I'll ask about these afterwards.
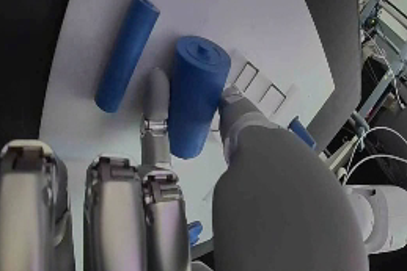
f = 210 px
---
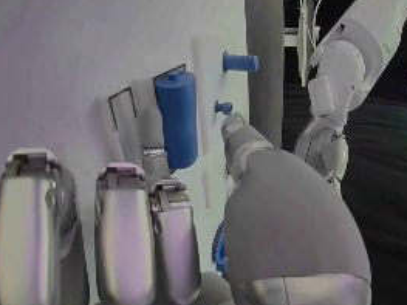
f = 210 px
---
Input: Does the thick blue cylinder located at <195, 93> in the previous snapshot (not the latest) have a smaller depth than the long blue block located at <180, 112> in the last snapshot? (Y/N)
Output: Y
